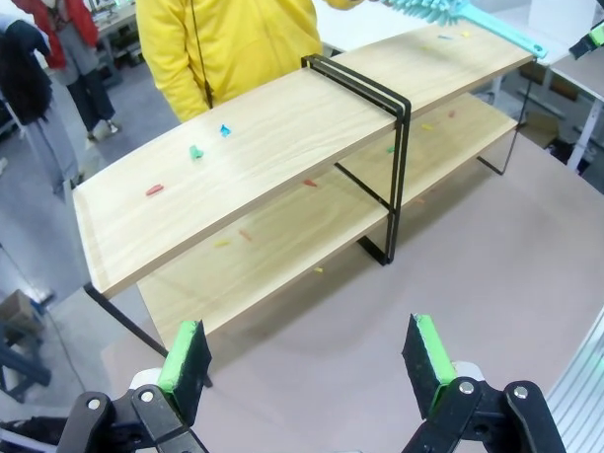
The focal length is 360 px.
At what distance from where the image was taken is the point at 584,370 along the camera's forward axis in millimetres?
594

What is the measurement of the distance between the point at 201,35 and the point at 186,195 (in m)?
0.48

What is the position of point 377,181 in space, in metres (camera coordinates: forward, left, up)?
(0.606, -0.130, 0.079)

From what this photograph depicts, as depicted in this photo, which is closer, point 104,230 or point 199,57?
point 104,230

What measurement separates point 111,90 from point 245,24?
3.14m

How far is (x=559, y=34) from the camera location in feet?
4.75

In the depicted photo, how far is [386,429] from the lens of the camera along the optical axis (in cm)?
50.0

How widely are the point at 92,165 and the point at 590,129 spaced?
10.370 ft

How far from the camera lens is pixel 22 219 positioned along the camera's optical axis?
2112 mm

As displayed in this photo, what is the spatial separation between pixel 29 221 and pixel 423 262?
2641 mm

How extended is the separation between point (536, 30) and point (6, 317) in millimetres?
3340

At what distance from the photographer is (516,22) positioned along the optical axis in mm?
1618

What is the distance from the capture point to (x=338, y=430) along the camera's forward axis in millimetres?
508

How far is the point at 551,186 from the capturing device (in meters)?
0.76

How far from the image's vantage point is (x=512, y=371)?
51.9cm

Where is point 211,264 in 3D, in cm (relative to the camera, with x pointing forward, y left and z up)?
(54.4, 14.1, -6.0)

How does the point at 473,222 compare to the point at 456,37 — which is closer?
the point at 456,37

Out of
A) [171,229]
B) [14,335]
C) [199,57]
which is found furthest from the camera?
[14,335]

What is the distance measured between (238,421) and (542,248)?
0.70 meters

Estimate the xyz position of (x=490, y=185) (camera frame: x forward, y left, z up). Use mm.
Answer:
(779, -456, 101)

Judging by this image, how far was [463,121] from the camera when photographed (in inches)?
26.88

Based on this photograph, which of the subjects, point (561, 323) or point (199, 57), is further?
point (199, 57)

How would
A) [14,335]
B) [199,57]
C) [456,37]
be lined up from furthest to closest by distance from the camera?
1. [14,335]
2. [199,57]
3. [456,37]
